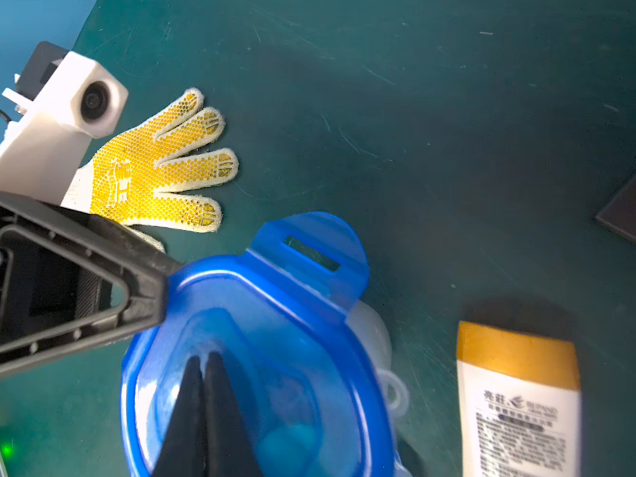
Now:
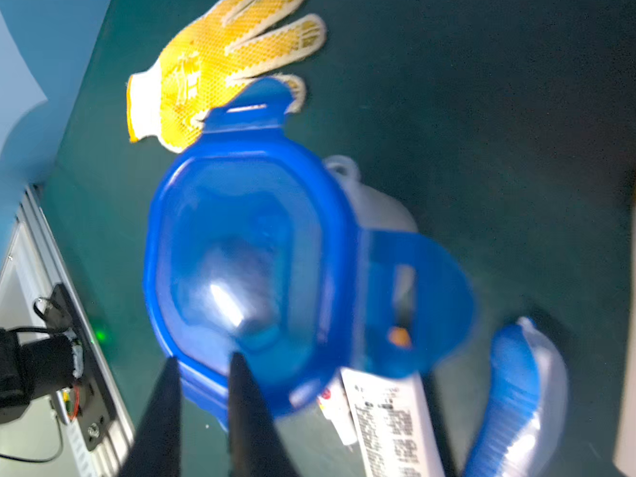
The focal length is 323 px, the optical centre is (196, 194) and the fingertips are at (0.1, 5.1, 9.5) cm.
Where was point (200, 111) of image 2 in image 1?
[128, 217]
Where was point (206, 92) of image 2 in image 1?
[135, 200]
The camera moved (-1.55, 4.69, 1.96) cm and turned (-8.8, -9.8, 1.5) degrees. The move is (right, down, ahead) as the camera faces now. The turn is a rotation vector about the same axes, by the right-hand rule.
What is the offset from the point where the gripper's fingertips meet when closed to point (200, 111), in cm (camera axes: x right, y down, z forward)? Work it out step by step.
In image 1: (128, 217)
Lens distortion: small, but non-square pixels can throw off triangulation
Estimated depth ~ 31.4 cm
Right of the camera ~ 0.3 cm
Down from the camera ~ -7.5 cm
Offset = (right, down, depth) - fingertips = (0.3, -7.5, 31.4) - (0.1, 5.1, 9.5) = (0.2, -12.6, 21.9) cm
Between the fingers? no
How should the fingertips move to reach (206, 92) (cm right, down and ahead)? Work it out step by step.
In image 1: (135, 200)
Lens distortion: small, but non-square pixels can throw off triangulation
Estimated depth ~ 31.3 cm
Right of the camera ~ 0.9 cm
Down from the camera ~ -9.1 cm
Offset = (right, down, depth) - fingertips = (0.9, -9.1, 31.3) - (0.1, 5.1, 9.5) = (0.8, -14.2, 21.8) cm
Between the fingers? no
